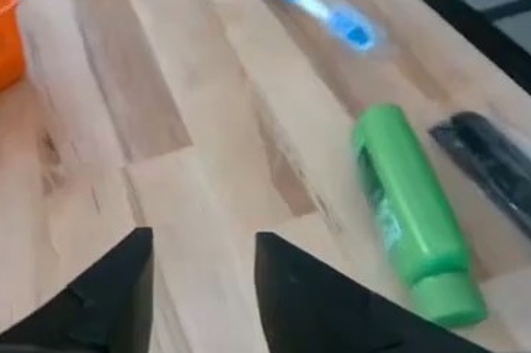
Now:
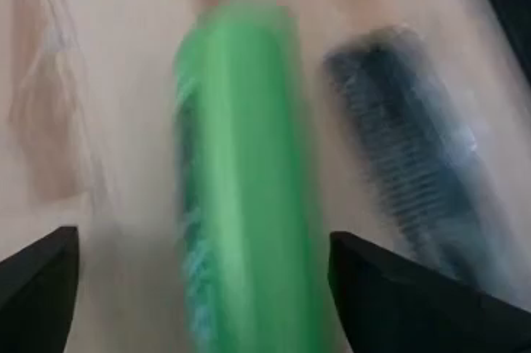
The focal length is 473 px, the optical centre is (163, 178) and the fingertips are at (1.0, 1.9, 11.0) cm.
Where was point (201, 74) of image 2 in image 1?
[367, 135]
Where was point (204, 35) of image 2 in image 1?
[360, 121]
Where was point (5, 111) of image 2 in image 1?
[268, 179]
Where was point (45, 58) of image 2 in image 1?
[281, 155]
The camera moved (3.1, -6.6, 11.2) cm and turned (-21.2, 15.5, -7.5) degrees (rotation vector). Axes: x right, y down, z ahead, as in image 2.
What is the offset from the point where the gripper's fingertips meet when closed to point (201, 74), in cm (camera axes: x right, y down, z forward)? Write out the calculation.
Same point in image 1: (367, 135)
Lens distortion: small
Without the rotation = (367, 135) rotated by (21.2, -15.5, 7.5) degrees = (255, -25)
Parallax in y = -25 - 74 = -99 px
Pixels from centre = -25 - 178 = -203 px
Depth = (focal length * move down - pixels from centre * move ahead) / parallax = (473 * (-6.6) - (-203) * 11.2) / (-99) = (-3121.8 - (-2273.6)) / (-99) = -848.2 / (-99) = 8.6 cm
Right of the camera = (x - centre x) * depth / focal length = (201 - 163) * 8.6 / 473 = 0.7 cm
Down from the camera = (y - centre y) * depth / focal length = (74 - 178) * 8.6 / 473 = -1.9 cm
Offset = (right, down, depth) - fingertips = (0.7, -1.9, 8.6) - (1.0, 1.9, 11.0) = (-0.3, -3.8, -2.4) cm
Between the fingers? no
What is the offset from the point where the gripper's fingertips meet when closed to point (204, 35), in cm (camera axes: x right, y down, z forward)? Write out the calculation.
Same point in image 1: (360, 121)
Lens distortion: small
Without the rotation = (360, 121) rotated by (21.2, -15.5, 7.5) degrees = (252, -42)
Parallax in y = -42 - 35 = -77 px
Pixels from centre = -42 - 178 = -220 px
Depth = (focal length * move down - pixels from centre * move ahead) / parallax = (473 * (-6.6) - (-220) * 11.2) / (-77) = (-3121.8 - (-2464)) / (-77) = -657.8 / (-77) = 8.5 cm
Right of the camera = (x - centre x) * depth / focal length = (204 - 163) * 8.5 / 473 = 0.7 cm
Down from the camera = (y - centre y) * depth / focal length = (35 - 178) * 8.5 / 473 = -2.6 cm
Offset = (right, down, depth) - fingertips = (0.7, -2.6, 8.5) - (1.0, 1.9, 11.0) = (-0.3, -4.5, -2.5) cm
Between the fingers? no
